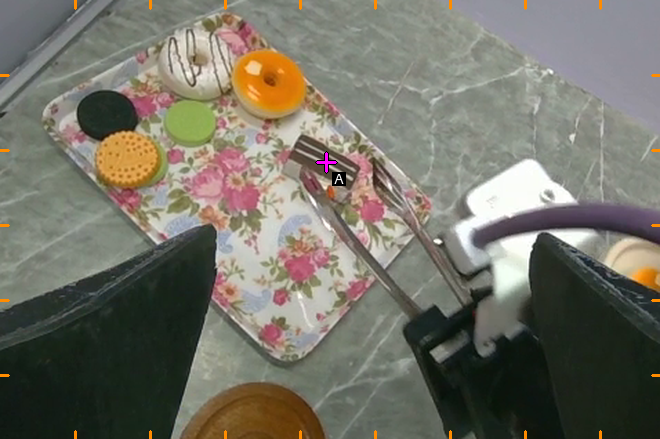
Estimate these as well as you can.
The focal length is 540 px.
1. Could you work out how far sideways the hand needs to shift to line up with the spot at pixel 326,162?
Left by 0.059 metres
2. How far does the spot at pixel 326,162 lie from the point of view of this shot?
About 0.501 metres
